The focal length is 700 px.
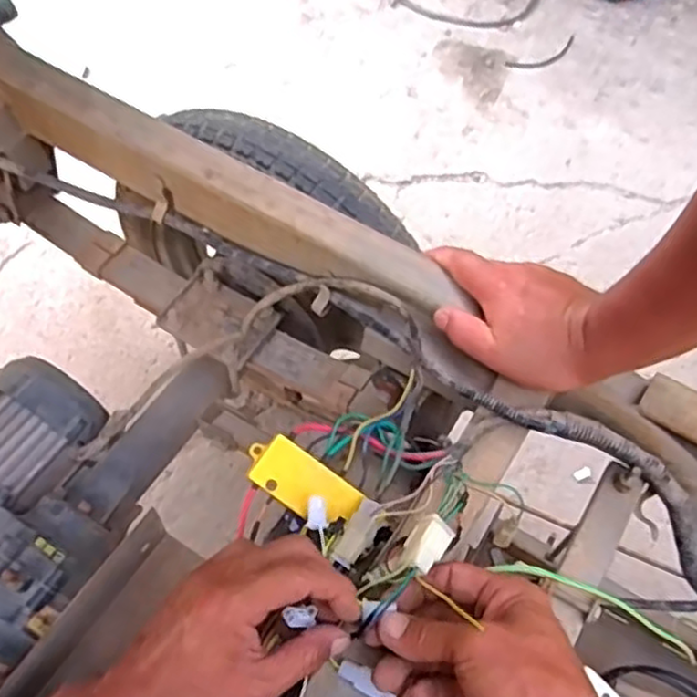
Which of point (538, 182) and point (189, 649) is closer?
point (189, 649)

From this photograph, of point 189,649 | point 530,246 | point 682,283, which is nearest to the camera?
point 189,649

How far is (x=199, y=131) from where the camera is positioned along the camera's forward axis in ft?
2.225

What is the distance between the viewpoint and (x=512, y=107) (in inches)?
50.48

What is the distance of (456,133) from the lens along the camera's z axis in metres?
1.252

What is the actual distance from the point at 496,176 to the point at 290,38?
0.498 metres

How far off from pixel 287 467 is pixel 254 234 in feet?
0.673

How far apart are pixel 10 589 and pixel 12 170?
38.7 cm

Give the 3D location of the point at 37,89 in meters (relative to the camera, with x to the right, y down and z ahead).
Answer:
(-0.266, -0.220, 0.637)

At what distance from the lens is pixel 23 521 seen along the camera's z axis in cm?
63.7

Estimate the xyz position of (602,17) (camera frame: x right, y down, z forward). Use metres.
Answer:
(0.479, -0.615, 1.372)

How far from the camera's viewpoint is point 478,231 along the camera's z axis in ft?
3.750

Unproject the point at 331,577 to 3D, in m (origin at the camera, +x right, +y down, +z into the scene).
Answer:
(-0.009, 0.126, 0.375)

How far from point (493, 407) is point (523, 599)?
154 mm

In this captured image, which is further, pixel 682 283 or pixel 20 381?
pixel 20 381

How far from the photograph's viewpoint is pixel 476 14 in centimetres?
140.2

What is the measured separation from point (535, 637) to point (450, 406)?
302mm

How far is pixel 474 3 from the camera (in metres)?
1.420

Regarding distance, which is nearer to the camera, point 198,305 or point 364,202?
point 364,202

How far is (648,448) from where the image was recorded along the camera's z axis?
49.8 cm

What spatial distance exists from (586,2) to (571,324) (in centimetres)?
117.0

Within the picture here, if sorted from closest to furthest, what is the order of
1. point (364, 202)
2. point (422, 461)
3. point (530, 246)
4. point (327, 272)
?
1. point (422, 461)
2. point (327, 272)
3. point (364, 202)
4. point (530, 246)

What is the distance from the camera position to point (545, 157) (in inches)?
47.84
